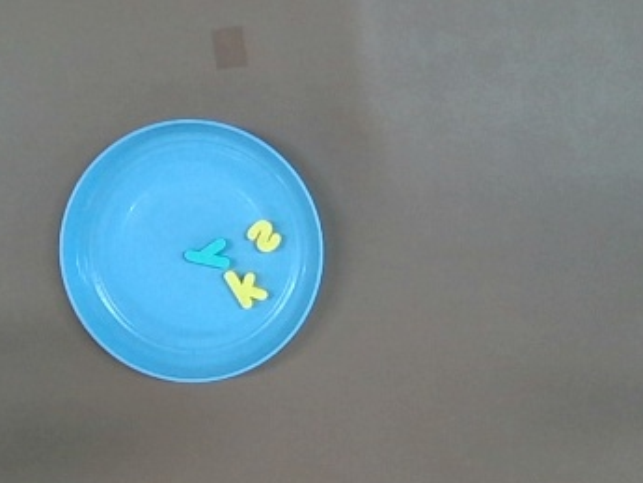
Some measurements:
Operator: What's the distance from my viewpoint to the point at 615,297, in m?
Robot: 0.590 m
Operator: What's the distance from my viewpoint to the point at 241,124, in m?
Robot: 0.557 m
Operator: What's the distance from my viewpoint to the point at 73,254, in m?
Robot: 0.533 m
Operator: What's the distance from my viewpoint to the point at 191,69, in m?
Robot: 0.550 m
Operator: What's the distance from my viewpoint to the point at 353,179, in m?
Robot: 0.567 m
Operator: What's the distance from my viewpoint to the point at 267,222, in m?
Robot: 0.557 m
